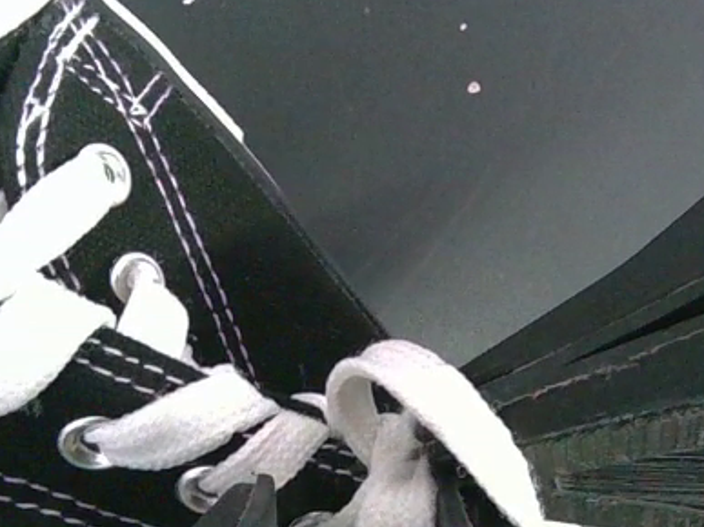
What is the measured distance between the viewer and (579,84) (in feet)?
0.718

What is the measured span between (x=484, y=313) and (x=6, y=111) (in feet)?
0.409

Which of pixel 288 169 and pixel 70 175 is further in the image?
pixel 288 169

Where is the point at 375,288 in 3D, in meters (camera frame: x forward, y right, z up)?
(0.167, 0.005, -0.006)

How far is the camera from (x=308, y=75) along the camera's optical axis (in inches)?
6.56

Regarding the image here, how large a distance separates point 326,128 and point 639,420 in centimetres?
10.9

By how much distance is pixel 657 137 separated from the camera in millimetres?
236

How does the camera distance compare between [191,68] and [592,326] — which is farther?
[191,68]

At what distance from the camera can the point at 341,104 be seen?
0.170m

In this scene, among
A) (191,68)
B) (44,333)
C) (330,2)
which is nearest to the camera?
(44,333)

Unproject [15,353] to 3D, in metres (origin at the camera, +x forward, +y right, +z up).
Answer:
(0.083, -0.039, -0.011)

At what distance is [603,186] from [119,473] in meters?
0.171

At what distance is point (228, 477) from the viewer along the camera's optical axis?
0.093 meters

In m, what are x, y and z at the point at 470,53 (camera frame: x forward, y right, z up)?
(0.196, 0.032, 0.058)

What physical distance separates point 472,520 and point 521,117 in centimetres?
14.7

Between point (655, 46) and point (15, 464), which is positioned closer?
point (15, 464)

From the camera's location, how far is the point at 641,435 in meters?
0.078

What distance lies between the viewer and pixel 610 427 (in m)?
0.078

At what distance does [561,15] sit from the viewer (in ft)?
0.722

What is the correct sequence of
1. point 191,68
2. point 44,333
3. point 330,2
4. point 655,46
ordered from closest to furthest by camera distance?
point 44,333 < point 191,68 < point 330,2 < point 655,46

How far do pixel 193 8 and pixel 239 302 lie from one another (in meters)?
0.072

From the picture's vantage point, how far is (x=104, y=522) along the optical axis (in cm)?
9.6

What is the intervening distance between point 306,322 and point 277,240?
0.015m
